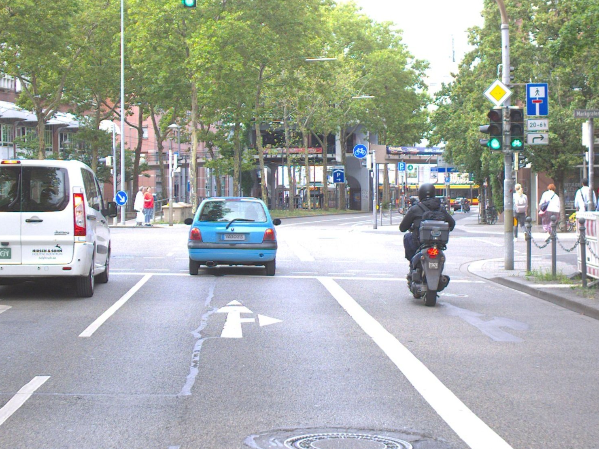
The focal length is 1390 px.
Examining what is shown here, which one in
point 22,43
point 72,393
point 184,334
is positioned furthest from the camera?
point 22,43

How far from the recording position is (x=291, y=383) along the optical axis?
1119 centimetres

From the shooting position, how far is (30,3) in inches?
2635

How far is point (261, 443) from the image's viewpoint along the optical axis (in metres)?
8.52

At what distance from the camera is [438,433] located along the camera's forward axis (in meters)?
8.95

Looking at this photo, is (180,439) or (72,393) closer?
(180,439)

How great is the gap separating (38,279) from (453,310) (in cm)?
570

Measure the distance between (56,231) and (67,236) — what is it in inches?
6.5

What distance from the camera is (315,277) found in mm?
24455

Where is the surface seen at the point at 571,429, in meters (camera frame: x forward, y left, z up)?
(9.17, -1.79, -1.34)

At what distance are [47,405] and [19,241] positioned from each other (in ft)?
30.0

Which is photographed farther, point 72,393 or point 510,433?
point 72,393

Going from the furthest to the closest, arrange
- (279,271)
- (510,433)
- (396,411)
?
1. (279,271)
2. (396,411)
3. (510,433)

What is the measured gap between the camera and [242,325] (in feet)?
51.4

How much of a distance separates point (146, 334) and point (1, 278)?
5408 millimetres

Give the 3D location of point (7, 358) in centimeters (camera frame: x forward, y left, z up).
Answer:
(1253, 264, -120)

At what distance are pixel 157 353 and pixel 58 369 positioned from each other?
1.48 metres

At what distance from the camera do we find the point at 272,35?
67093 mm

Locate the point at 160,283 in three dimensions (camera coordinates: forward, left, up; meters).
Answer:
(22.34, 2.25, -0.95)

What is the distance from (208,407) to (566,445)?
8.73 ft

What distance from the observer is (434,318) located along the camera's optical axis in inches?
667

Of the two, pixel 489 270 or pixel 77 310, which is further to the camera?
pixel 489 270

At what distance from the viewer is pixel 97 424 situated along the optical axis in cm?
910
